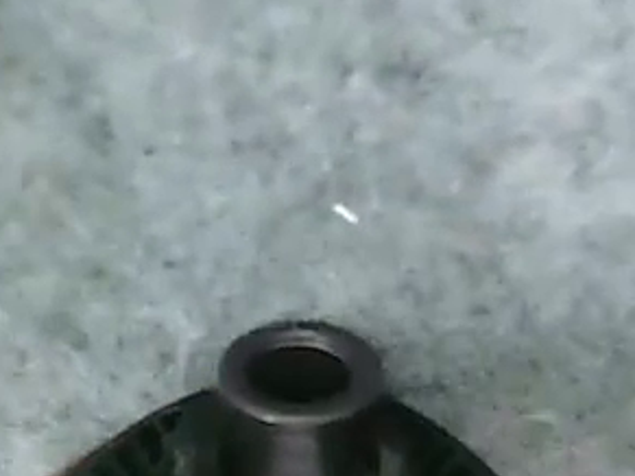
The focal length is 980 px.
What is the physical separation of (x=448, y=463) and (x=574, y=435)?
0.054 ft

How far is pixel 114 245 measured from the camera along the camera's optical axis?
0.11 meters

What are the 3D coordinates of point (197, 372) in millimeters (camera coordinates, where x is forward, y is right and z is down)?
(117, -14, 16)

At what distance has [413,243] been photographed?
0.10 m

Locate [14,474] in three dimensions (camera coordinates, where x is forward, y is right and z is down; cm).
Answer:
(13.0, -4.0, 3.1)

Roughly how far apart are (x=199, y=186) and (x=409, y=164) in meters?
0.02

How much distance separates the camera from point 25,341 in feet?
0.39

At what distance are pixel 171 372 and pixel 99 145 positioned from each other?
30 millimetres

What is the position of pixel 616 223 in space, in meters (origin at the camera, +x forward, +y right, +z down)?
(0.101, 0.031, -0.001)

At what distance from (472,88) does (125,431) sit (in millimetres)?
58

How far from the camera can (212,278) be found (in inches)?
4.34

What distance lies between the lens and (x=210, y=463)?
0.367 ft

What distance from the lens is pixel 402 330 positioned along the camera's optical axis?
0.362 ft

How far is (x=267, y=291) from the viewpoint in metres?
0.11

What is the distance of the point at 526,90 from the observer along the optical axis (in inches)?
3.73

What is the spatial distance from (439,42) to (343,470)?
48 millimetres

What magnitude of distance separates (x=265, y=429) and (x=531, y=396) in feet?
0.10

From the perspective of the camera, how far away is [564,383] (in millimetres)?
111
